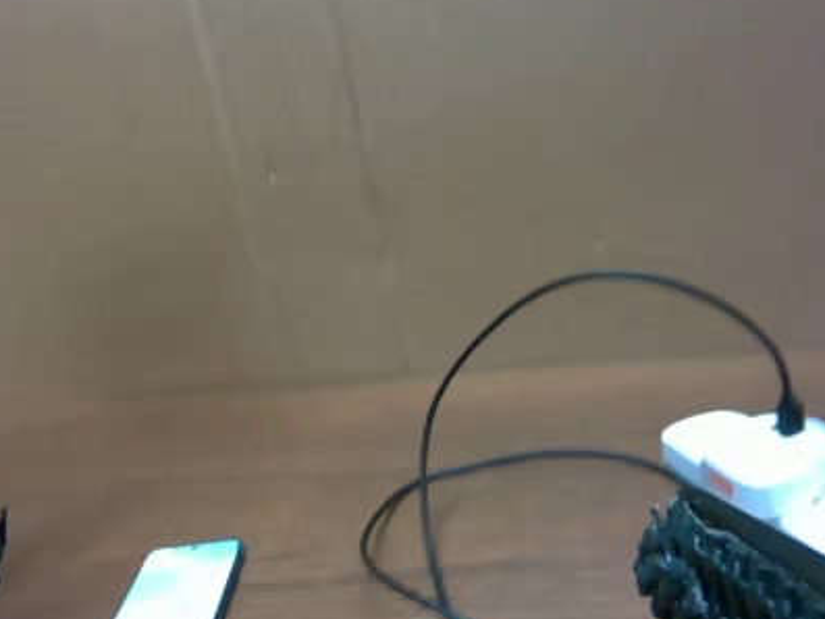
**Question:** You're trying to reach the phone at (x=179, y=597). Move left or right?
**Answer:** left

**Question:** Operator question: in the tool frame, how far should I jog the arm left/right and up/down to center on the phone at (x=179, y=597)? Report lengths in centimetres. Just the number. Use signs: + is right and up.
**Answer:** [-10.5, -30.5]

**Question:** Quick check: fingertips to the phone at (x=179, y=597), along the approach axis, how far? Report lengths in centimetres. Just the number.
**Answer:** 24.1

